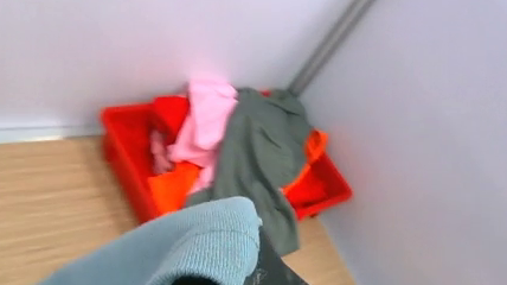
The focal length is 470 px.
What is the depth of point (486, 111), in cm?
72.7
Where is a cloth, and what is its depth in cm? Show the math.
Pixel: (211, 95)
Edges: (182, 127), (222, 139)
Size in pixels = √((222 − 182)² + (139 − 127)²) = 42 px
Physical size ≈ 7.4 cm
Depth = focal length × physical size ÷ size in pixels = 470 × 7.4 ÷ 42 = 82.8 cm
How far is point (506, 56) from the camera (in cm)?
69.7
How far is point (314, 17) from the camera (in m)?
0.872
